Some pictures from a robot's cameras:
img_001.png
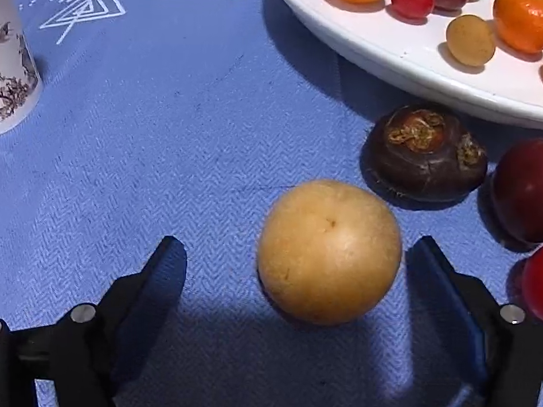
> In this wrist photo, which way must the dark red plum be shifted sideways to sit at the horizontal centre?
left
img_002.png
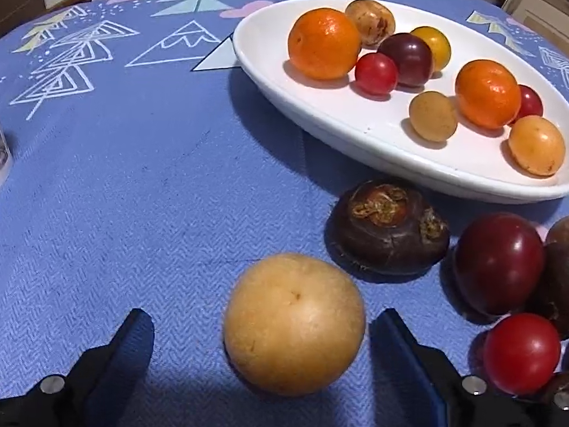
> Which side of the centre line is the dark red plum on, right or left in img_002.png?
right
